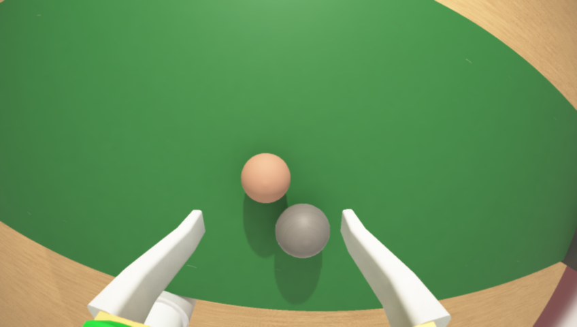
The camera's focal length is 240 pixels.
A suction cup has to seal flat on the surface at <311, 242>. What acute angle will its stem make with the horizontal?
~81°

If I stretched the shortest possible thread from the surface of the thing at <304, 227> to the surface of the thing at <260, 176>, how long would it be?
~17 mm

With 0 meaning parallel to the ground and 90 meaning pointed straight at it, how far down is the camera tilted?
~78°

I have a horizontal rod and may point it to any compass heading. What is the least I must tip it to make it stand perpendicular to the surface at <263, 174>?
~68°

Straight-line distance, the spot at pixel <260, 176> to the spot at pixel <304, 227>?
~72 mm

